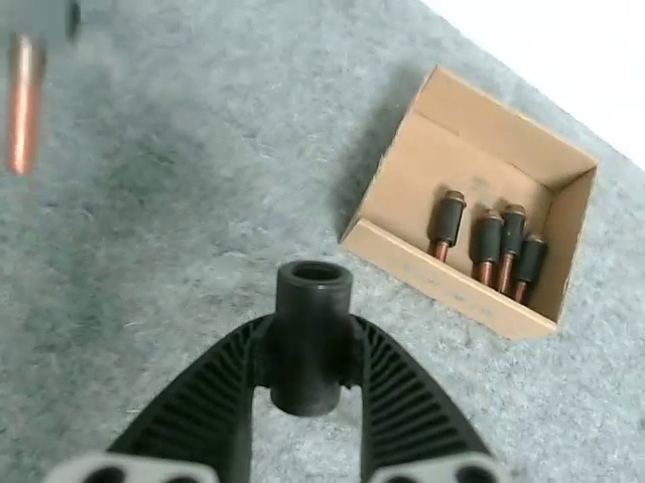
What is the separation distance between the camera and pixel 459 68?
429 mm

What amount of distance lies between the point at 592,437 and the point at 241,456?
0.340m

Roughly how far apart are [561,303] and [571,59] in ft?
0.765

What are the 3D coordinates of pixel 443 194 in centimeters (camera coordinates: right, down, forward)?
(9.0, -3.9, 37.3)

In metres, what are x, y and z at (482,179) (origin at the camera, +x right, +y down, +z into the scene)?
(0.126, -0.053, 0.388)

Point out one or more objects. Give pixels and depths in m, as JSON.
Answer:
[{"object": "black sleeve", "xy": [310, 331], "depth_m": 0.109}]

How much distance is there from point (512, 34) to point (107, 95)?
0.352 m

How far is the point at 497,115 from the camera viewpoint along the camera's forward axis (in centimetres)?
36.0

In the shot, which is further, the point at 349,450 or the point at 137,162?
the point at 137,162

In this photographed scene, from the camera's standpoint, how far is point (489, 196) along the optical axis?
384mm

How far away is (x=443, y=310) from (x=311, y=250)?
108mm

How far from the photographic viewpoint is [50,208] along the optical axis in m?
0.296

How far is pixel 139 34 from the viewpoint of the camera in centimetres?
35.8

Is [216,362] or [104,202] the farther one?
[104,202]

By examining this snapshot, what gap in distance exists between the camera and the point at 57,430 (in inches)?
10.08

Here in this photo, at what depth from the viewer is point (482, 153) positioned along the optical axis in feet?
1.304

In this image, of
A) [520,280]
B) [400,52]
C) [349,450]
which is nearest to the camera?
[349,450]

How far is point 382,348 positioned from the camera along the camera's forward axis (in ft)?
0.361
